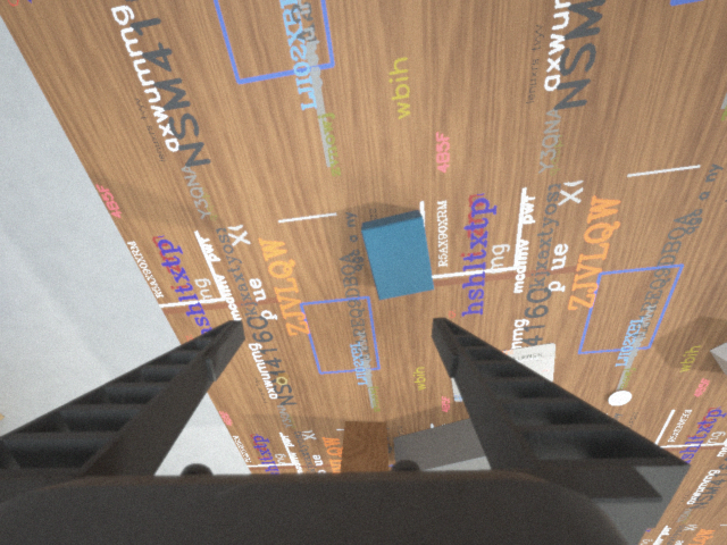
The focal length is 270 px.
Query: What margin of depth does the nut at (284, 378) have over the block at (398, 254)?
Result: 7.1 cm
Query: Is the camera closer to the coin at (619, 397) than to point (95, 346)? (yes/no)
Result: Yes
Query: Identify whichever of point (28, 187) and point (191, 335) lies farther from the camera.
Result: Point (28, 187)
Query: Depth to point (726, 307), please.
Result: 20.2 cm
Query: how far is the coin at (619, 397) from the nut at (284, 378) in real life
Result: 30.1 cm
Query: Point (28, 187) to the block at (398, 254), how far?
Result: 130.9 cm
Query: What's the depth of point (11, 210) in this frame?
Result: 89.5 cm
Query: Depth order question: does point (132, 332) come after point (50, 241) going away from the camera? (yes/no)
Result: Yes
